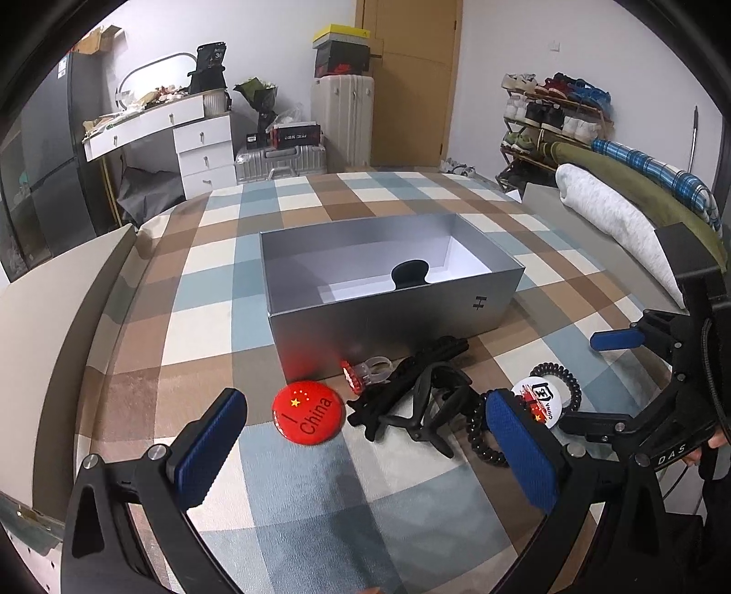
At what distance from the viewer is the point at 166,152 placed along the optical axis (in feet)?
4.50

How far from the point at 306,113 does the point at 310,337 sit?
2042 millimetres

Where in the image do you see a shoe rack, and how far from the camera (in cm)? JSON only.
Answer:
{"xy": [548, 114], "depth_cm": 95.4}

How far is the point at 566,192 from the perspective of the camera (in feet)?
1.23

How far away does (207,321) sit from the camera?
21.5 cm

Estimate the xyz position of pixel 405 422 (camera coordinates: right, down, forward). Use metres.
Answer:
(0.022, 0.059, 0.141)

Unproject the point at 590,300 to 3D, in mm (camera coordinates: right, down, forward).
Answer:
(287, -15, 275)

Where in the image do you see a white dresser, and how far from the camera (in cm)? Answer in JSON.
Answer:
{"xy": [183, 137], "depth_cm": 108.4}

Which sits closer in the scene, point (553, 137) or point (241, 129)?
point (553, 137)

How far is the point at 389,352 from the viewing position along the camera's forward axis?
0.618ft

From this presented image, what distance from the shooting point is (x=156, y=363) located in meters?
0.18

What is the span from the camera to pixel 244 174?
3.947 feet

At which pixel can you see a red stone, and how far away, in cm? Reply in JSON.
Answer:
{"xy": [366, 373], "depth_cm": 17.1}

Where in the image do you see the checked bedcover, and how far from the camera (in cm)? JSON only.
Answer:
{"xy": [366, 503], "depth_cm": 12.6}

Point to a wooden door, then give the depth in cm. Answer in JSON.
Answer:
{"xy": [411, 82], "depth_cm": 164.9}

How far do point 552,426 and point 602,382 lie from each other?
0.321 feet

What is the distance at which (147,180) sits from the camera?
130.5cm

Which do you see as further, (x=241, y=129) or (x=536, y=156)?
(x=241, y=129)

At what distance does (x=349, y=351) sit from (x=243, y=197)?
0.40 meters

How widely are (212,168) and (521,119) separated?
1.78 metres

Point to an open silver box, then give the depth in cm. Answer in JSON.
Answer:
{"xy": [393, 315], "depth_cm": 16.6}

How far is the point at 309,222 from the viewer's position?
0.36 metres

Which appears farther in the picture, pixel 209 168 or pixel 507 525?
pixel 209 168
